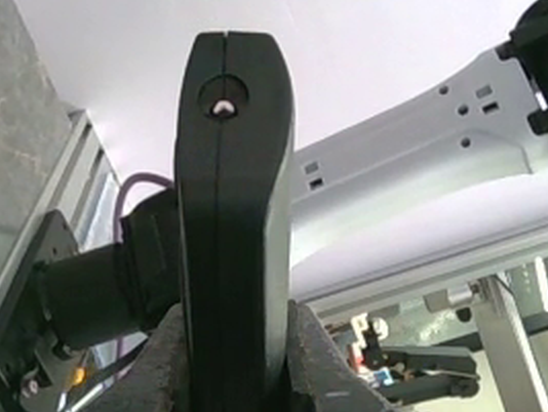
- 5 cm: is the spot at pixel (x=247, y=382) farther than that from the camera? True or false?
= true
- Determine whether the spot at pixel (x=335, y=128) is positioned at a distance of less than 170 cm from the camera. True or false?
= true
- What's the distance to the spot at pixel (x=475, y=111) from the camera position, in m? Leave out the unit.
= 0.435
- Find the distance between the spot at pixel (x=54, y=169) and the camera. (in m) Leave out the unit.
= 0.660
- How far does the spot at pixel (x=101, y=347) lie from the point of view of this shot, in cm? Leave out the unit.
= 59.2
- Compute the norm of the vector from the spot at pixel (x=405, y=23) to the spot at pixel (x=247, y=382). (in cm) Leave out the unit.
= 72.5
